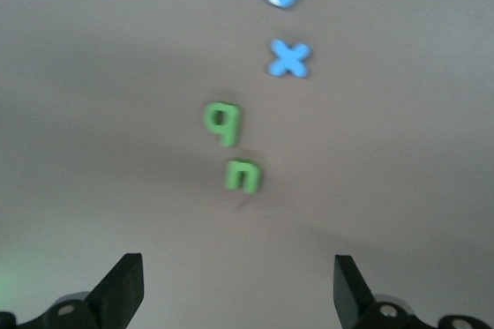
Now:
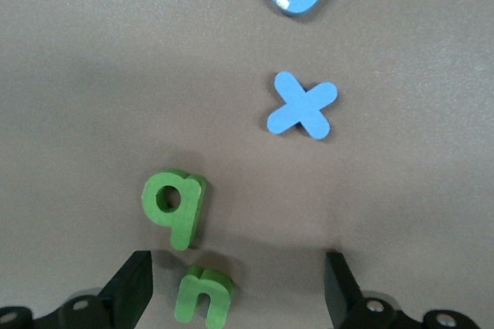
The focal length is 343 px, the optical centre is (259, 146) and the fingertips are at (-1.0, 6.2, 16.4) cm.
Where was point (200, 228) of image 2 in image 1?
[239, 134]
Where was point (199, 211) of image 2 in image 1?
[237, 124]
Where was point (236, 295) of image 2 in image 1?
[263, 173]
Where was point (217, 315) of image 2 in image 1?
[250, 183]
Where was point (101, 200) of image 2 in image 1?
[180, 122]
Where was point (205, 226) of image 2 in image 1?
[242, 133]
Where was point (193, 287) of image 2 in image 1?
[234, 167]
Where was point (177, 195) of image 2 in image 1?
[224, 115]
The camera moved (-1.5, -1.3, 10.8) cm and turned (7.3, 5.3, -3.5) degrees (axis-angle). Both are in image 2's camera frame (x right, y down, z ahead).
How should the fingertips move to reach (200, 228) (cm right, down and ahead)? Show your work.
Match in image 1: (239, 134)
Lens distortion: small
Without the rotation = (239, 134) rotated by (-7.3, -5.3, 3.5) degrees = (206, 176)
Parallax in y = 176 − 228 = -52 px
Pixels from centre = 176 − 146 = 30 px
Depth = (focal length × move down − pixels from centre × move ahead) / parallax = (343 × (-1.3) − 30 × 10.8) / (-52) = (-445.9 − 324) / (-52) = -769.9 / (-52) = 14.8 cm
Right of the camera = (x − centre x) × depth / focal length = (200 − 259) × 14.8 / 343 = -2.5 cm
Down from the camera = (y − centre y) × depth / focal length = (228 − 146) × 14.8 / 343 = 3.5 cm
Offset = (right, down, depth) − fingertips = (-2.5, 3.5, 14.8) − (-1.0, 6.2, 16.4) = (-1.5, -2.7, -1.6) cm
If I closed now, would that point be between the fingertips? no
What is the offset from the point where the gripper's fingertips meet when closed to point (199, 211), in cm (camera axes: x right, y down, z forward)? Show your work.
Match in image 1: (237, 124)
Lens distortion: small
Without the rotation = (237, 124) rotated by (-7.3, -5.3, 3.5) degrees = (205, 165)
Parallax in y = 165 − 211 = -46 px
Pixels from centre = 165 − 146 = 19 px
Depth = (focal length × move down − pixels from centre × move ahead) / parallax = (343 × (-1.3) − 19 × 10.8) / (-46) = (-445.9 − 205.2) / (-46) = -651.1 / (-46) = 14.2 cm
Right of the camera = (x − centre x) × depth / focal length = (199 − 259) × 14.2 / 343 = -2.5 cm
Down from the camera = (y − centre y) × depth / focal length = (211 − 146) × 14.2 / 343 = 2.7 cm
Offset = (right, down, depth) − fingertips = (-2.5, 2.7, 14.2) − (-1.0, 6.2, 16.4) = (-1.5, -3.5, -2.2) cm
If I closed now, would that point be between the fingertips? no
